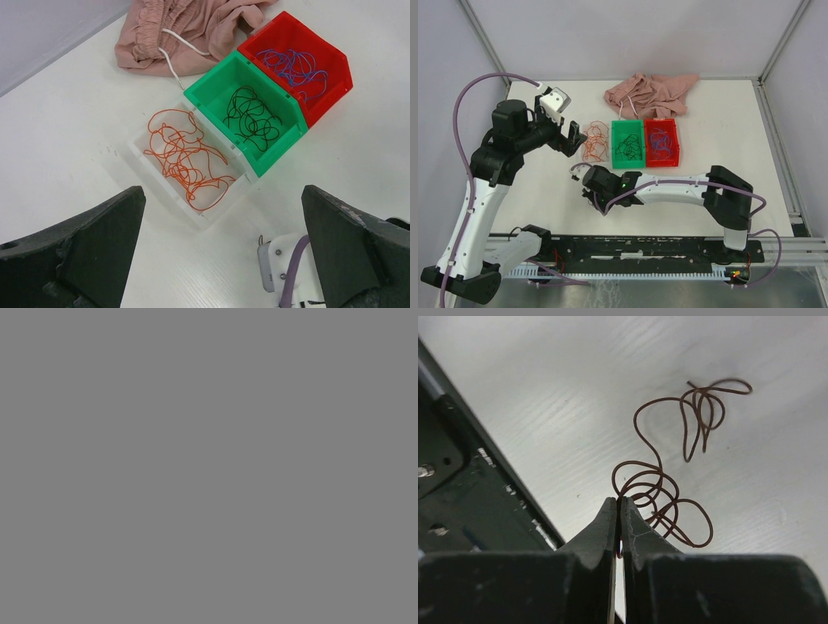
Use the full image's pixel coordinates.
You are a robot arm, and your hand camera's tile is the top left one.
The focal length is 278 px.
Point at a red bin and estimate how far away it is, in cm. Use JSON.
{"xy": [328, 57], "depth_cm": 47.7}
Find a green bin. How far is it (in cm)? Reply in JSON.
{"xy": [283, 144], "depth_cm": 45.6}
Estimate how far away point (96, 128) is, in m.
0.521
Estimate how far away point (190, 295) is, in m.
0.429
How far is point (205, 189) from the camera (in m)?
0.474
